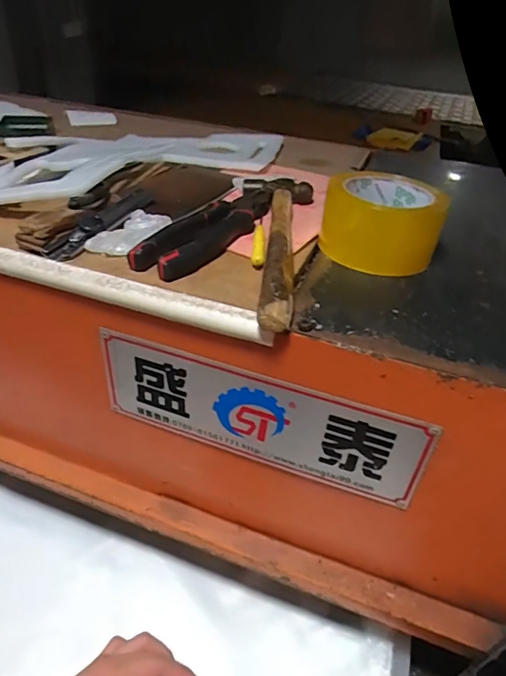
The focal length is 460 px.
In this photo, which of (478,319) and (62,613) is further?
(62,613)

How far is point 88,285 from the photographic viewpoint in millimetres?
361

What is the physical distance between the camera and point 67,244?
0.396 m

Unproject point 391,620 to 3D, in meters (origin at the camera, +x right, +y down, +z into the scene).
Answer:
(0.130, 0.265, 0.431)

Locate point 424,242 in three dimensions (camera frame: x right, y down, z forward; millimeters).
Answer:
(147, -81, 394)

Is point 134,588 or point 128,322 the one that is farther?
point 134,588

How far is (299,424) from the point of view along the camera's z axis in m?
0.367

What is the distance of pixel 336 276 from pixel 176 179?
0.273 meters

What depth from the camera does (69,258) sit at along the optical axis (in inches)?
15.32

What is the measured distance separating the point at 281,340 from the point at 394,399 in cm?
8.9

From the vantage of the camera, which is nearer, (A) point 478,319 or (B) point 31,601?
(A) point 478,319

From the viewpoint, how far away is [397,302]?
363 millimetres

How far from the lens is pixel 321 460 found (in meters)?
0.381

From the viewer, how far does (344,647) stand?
489 millimetres

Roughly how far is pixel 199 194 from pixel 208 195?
1.1cm

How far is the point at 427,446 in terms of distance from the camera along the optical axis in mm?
333

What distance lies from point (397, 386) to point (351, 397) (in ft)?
0.112

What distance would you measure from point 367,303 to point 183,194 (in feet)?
0.914

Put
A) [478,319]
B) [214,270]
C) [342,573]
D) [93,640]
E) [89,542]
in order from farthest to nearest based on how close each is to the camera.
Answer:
1. [89,542]
2. [93,640]
3. [342,573]
4. [214,270]
5. [478,319]

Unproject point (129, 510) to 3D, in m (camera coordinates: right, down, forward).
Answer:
(-0.135, 0.189, 0.502)

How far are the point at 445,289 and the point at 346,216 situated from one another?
0.105 meters

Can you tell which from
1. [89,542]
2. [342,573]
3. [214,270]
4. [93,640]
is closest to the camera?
[214,270]

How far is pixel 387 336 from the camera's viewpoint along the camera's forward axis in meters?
0.329
